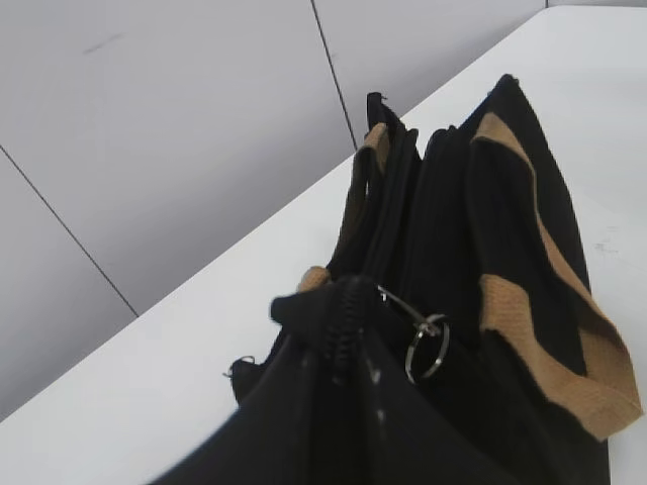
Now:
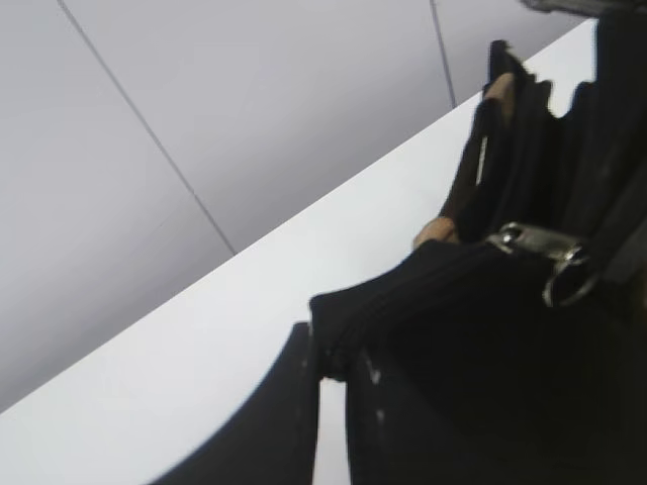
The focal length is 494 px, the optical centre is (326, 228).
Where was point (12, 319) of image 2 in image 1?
out of view
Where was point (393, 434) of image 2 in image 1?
on the gripper
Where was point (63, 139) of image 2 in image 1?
out of view
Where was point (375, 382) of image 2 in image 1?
on the gripper
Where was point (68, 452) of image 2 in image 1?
out of view
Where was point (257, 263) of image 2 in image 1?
[160, 324]
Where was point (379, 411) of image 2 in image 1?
on the gripper
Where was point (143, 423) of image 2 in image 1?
out of view
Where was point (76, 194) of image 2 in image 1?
out of view
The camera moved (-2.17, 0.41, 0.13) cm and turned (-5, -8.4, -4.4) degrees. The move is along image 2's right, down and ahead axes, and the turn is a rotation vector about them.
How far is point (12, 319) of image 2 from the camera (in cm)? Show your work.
Same point in image 1: out of view, so can't triangulate
Depth by eye: about 53.0 cm
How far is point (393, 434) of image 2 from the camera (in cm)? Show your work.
Same point in image 1: it moves with the camera, so can't triangulate
Depth by eye: about 7.3 cm
